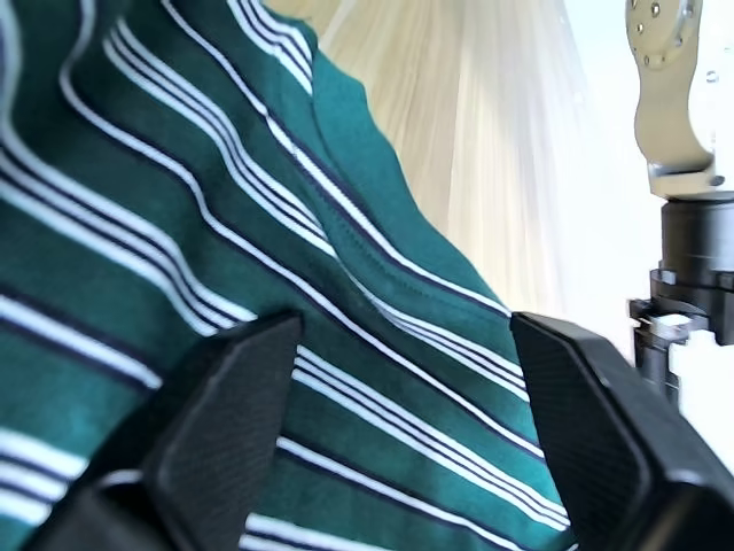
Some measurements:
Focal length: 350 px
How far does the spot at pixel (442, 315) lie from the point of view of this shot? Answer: About 6.1 in.
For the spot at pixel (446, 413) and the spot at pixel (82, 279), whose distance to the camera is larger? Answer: The spot at pixel (446, 413).
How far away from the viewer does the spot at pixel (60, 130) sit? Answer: About 2.9 in.
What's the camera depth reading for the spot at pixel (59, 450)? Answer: About 2.6 in.
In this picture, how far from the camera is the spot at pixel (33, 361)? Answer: About 2.6 in.
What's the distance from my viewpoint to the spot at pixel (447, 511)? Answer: About 5.2 in.
